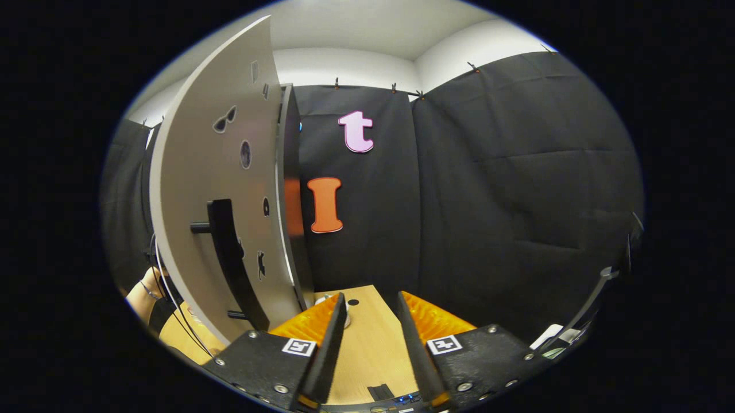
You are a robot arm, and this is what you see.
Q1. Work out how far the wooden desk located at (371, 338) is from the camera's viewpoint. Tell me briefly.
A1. Its depth is about 33.7 cm.

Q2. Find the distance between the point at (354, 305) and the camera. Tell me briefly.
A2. It's about 48.8 cm away.

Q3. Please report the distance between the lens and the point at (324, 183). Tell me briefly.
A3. 56.8 cm or so.

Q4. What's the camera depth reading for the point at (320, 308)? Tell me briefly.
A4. The point at (320, 308) sits about 11.4 cm away.

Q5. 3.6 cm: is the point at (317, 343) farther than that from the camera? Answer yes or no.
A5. yes

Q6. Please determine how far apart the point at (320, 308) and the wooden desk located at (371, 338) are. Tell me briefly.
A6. Around 34.7 cm.

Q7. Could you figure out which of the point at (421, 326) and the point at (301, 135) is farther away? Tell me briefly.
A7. That would be the point at (301, 135).

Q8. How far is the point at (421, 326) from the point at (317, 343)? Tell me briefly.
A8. About 5.5 cm, straight-line.

